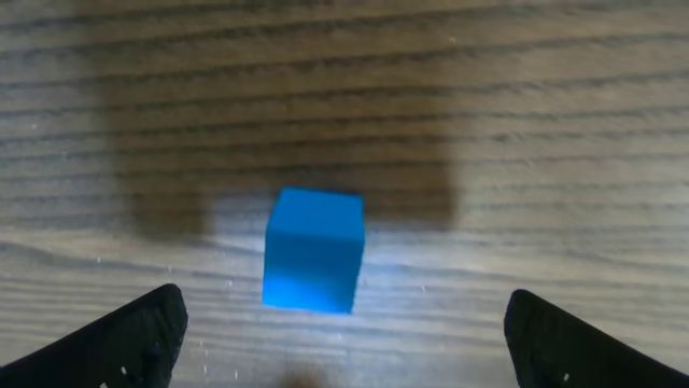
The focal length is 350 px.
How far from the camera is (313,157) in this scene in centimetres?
11.0

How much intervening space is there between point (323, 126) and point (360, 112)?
0.038ft

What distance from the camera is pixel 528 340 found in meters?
0.084

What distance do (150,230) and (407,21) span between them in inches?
4.13

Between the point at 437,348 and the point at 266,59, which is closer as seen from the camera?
the point at 266,59

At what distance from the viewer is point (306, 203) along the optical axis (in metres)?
0.105

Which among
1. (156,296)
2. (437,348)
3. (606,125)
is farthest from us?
(437,348)

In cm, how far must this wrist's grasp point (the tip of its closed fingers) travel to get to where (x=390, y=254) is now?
3.2

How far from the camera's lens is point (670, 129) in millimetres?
109

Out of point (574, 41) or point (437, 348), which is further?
point (437, 348)

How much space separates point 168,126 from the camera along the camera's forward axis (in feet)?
0.345

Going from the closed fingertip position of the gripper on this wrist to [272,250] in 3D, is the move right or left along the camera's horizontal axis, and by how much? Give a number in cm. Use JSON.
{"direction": "left", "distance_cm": 1.9}

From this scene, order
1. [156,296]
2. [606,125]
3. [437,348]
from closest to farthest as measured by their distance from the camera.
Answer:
[156,296] < [606,125] < [437,348]

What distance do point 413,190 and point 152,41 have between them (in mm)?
87

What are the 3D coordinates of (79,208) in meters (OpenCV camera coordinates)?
(-0.088, 0.004, 0.116)

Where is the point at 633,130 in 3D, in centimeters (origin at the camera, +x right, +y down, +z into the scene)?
(9.1, -2.1, 10.9)

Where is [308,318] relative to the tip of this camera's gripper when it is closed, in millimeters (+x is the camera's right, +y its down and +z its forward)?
(-14, 16, 37)

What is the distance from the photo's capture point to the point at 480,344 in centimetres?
14.3

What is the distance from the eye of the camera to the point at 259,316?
13.6 centimetres

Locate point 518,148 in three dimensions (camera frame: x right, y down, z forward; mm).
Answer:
(56, -16, 111)

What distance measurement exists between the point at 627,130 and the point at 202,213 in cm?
13.8

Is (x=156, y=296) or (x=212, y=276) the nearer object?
(x=156, y=296)

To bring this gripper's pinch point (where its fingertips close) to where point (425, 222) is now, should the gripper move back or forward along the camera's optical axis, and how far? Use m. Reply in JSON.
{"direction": "forward", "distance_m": 0.020}

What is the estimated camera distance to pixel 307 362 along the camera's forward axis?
0.146 m

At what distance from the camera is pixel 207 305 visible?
0.133 metres

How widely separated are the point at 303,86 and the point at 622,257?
0.417 ft

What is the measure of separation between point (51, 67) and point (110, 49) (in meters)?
0.020
